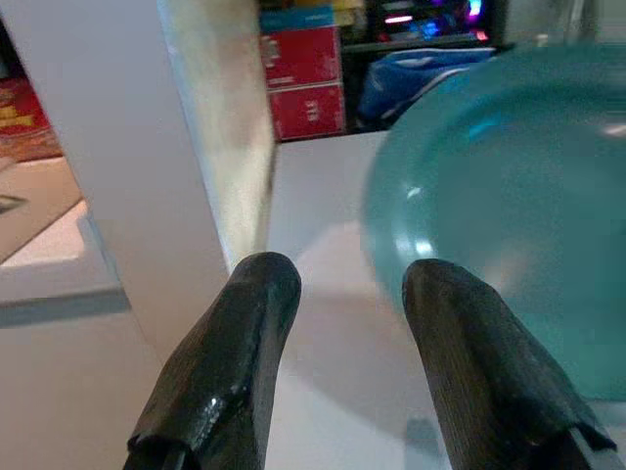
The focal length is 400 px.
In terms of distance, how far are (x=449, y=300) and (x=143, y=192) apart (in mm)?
257

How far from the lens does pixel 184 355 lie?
64 mm

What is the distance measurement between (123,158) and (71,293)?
0.426 feet

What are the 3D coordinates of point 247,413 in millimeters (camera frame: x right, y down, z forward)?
(-11, 27, 61)

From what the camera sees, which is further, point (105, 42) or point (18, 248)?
point (18, 248)

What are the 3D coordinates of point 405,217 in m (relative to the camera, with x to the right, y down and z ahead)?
(0.059, -0.012, 0.263)

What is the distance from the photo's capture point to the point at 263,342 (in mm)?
69

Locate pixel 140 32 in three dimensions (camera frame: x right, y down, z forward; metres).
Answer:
(-0.104, -0.120, 0.232)

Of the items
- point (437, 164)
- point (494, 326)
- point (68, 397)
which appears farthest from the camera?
point (68, 397)

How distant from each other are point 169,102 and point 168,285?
14.6 centimetres

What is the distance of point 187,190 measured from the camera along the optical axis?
28.1 cm

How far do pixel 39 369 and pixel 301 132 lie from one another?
0.596 metres

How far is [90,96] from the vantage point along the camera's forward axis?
0.249 m

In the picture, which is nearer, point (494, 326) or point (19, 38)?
point (494, 326)

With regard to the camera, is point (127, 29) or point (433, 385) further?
point (127, 29)

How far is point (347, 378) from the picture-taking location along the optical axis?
0.264 metres

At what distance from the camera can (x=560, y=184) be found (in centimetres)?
22.4

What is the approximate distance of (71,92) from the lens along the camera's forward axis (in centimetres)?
24.8

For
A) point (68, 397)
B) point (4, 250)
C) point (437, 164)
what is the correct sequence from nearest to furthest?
point (437, 164) → point (4, 250) → point (68, 397)

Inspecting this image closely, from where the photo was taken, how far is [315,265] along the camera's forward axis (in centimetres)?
38.8

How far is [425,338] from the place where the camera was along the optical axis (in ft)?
0.293

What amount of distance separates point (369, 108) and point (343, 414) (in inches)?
30.00
